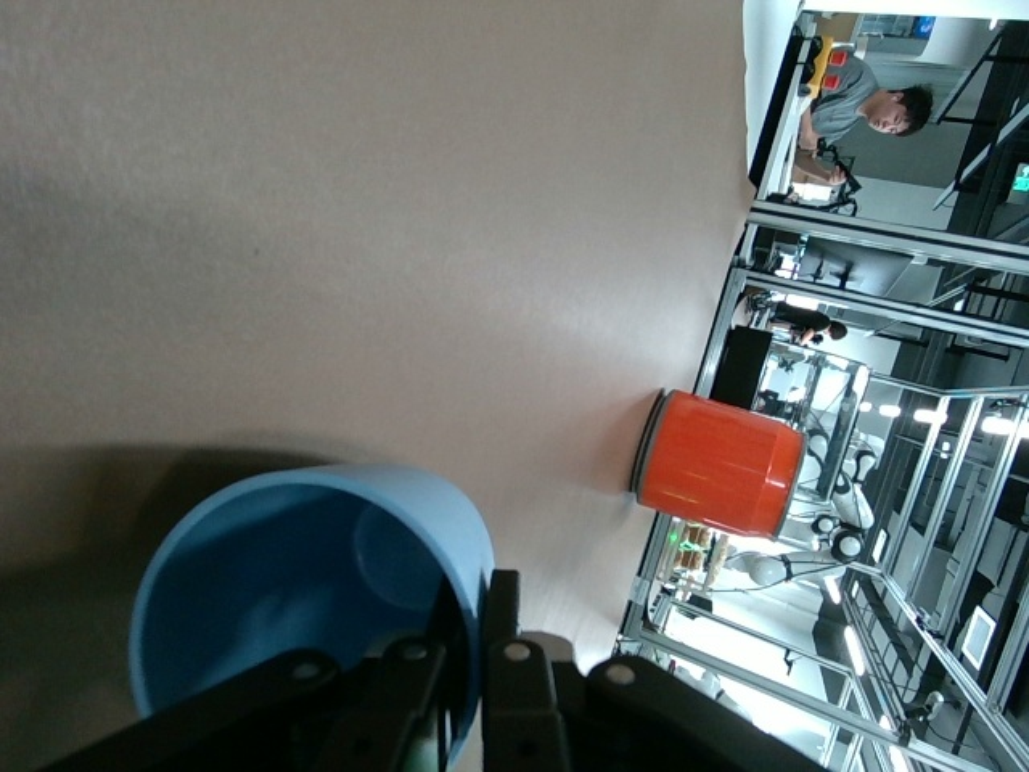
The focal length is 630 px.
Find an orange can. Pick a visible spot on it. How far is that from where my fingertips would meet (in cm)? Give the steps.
Where the fingertips would meet: at (480, 628), depth: about 16.4 cm
Orange can: at (719, 464), depth: about 82.3 cm
Forward = object depth - fingertip depth = 82.3 - 16.4 = 65.9 cm
Right of the fingertips: about 27.5 cm
Down from the fingertips: about 3.2 cm
Distance = sqrt(forward^2 + right^2 + down^2) = sqrt(65.9^2 + 27.5^2 + 3.2^2) = 71.5 cm
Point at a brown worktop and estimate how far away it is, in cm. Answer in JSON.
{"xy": [370, 225], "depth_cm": 19.6}
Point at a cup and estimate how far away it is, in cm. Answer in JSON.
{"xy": [314, 603], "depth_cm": 19.7}
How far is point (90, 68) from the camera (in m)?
0.111
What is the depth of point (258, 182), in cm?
15.1
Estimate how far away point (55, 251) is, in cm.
11.3
